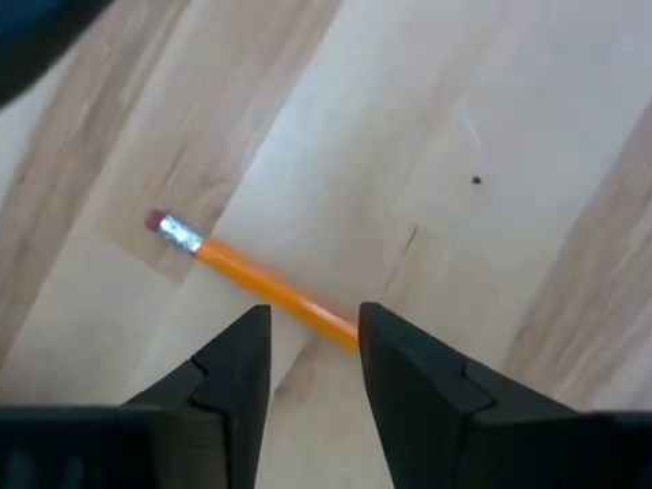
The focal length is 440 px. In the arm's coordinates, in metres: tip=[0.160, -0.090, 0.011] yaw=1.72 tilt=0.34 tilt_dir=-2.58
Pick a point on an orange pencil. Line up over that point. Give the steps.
Orange pencil: pixel (246, 276)
Spot straight below the gripper: (322, 307)
Gap right in the picture ≈ -0.024 m
Gap up in the picture ≈ 0.010 m
Picture right, in the arm's axes = (cos(yaw), sin(yaw)) = (cos(1.72), sin(1.72)) = (-0.149, 0.989)
Picture up, in the arm's axes = (-sin(yaw), cos(yaw)) = (-0.989, -0.149)
Move = gap right · picture right + gap up · picture up = -0.024 · (-0.149, 0.989) + 0.010 · (-0.989, -0.149) = (-0.006, -0.025) m
Target = tip + move = (0.160, -0.090) + (-0.006, -0.025) = (0.154, -0.115) m
Distance to move = √((-0.006)² + (-0.025)²) = 0.026 m
Lined up before moving (within 0.02 m)? 0.026 ≥ 0.02, so no
